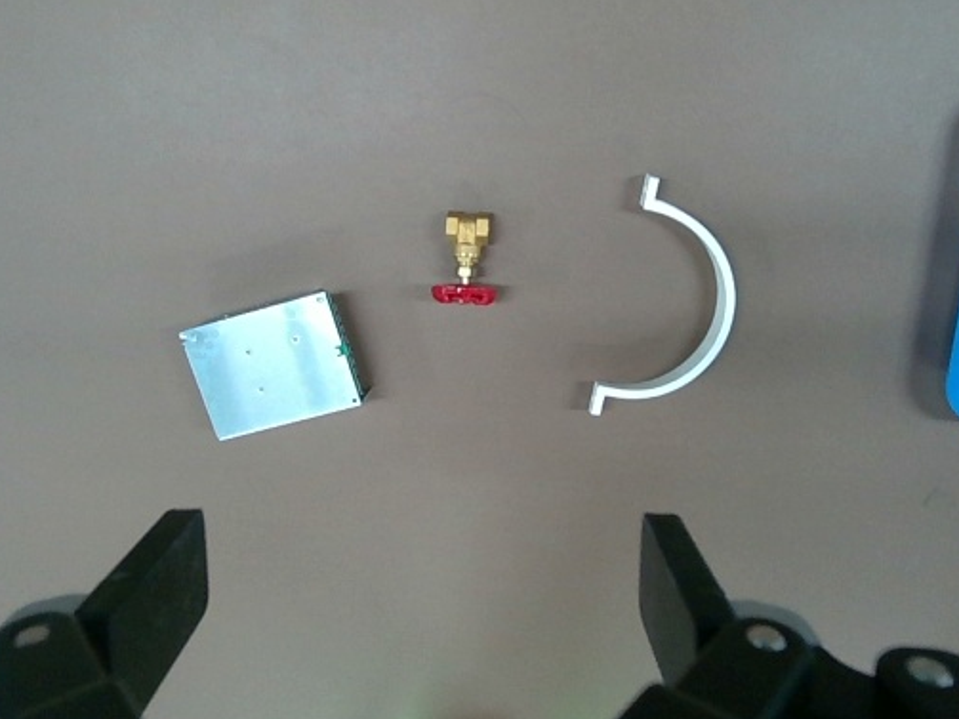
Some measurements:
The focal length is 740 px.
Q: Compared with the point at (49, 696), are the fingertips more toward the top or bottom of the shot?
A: Top
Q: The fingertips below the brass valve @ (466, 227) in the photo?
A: Yes
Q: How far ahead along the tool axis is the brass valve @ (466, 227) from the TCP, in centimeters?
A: Roughly 42.8 centimeters
